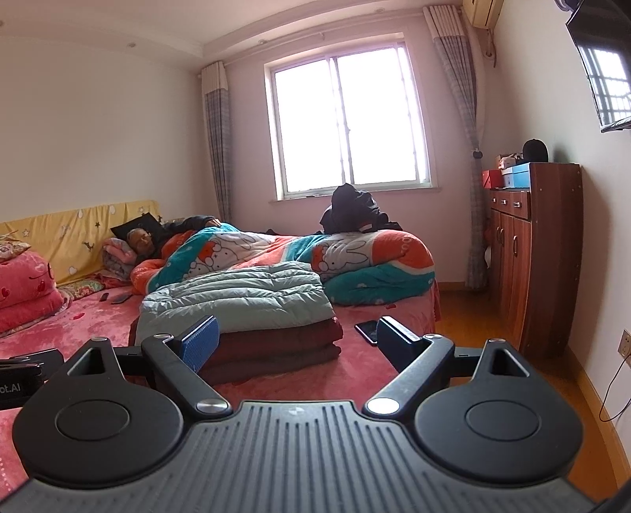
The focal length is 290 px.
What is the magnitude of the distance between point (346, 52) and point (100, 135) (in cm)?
218.6

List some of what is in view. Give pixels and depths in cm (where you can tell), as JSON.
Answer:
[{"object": "dark maroon folded garment", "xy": [276, 347]}, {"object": "pink plush bedspread", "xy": [79, 320]}, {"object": "orange-and-teal cartoon quilt", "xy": [276, 249]}, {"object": "pale mint padded garment", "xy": [237, 296]}, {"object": "wooden cabinet", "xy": [532, 253], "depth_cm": 101.0}, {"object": "yellow headboard cover", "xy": [71, 233], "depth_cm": 141.3}]

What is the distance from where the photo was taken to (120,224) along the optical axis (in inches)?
70.47

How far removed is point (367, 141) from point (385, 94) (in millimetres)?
457

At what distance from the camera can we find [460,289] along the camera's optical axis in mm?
2149

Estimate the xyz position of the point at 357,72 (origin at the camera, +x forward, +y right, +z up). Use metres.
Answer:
(2.092, 0.343, 1.676)

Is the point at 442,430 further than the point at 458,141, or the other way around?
the point at 458,141

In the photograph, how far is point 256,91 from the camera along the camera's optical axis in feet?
7.901

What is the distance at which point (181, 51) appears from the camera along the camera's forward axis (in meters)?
2.006

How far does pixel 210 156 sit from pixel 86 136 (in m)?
1.289

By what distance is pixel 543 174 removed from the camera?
0.912m

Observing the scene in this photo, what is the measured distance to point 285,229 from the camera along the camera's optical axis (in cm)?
260.7

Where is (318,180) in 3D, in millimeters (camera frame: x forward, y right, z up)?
(2469, 7, 747)

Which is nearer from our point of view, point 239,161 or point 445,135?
point 445,135

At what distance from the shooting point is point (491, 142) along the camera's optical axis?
5.375ft

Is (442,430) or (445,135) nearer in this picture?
(442,430)

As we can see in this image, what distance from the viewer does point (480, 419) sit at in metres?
0.049

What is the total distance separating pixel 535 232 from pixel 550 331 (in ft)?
1.664
